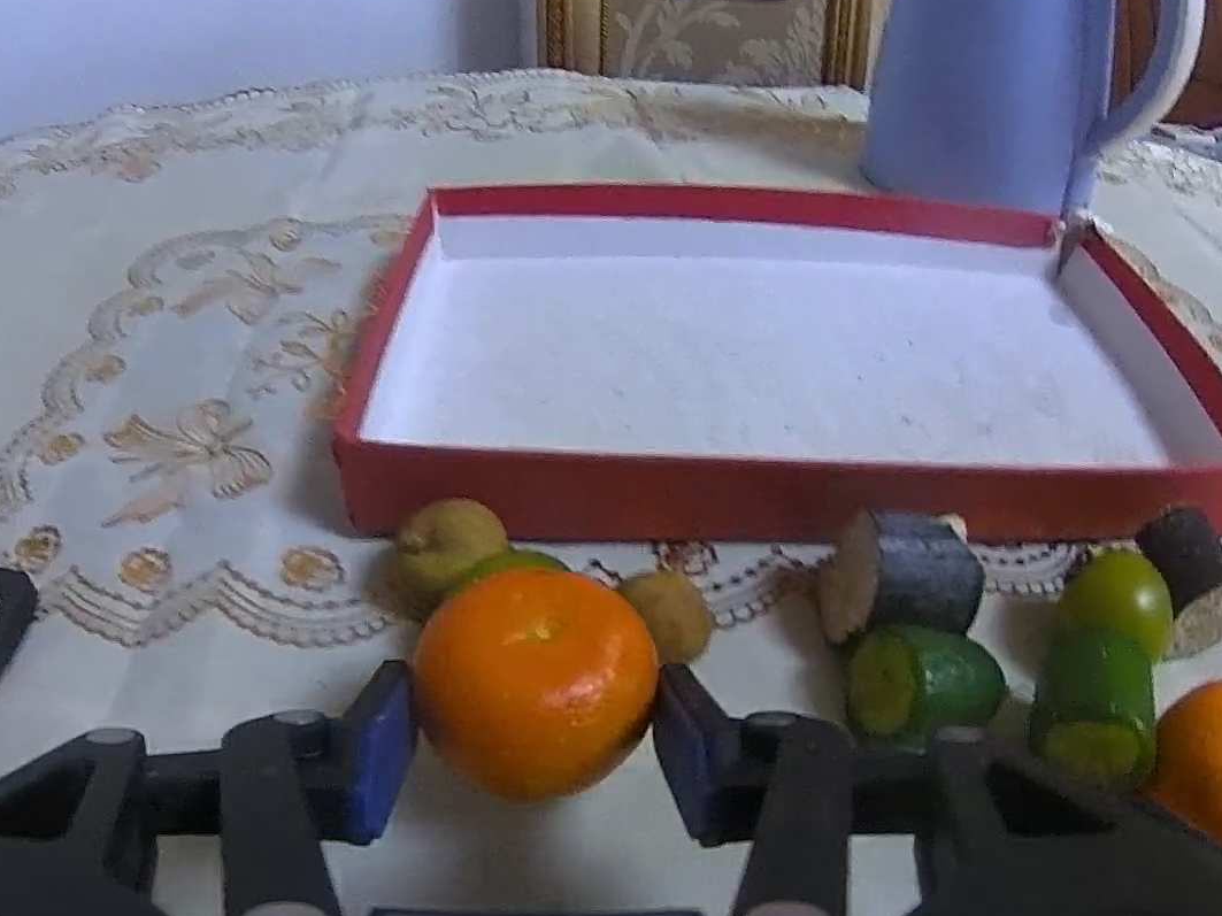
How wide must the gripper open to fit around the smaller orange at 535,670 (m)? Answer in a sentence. Side to side, the width of the smaller orange at 535,670 is about 0.041 m.
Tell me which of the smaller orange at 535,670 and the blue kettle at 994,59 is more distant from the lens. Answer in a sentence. Of the smaller orange at 535,670 and the blue kettle at 994,59, the more distant from the viewpoint is the blue kettle.
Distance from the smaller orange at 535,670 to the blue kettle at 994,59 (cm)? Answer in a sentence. The distance of the blue kettle at 994,59 from the smaller orange at 535,670 is about 43.6 cm.
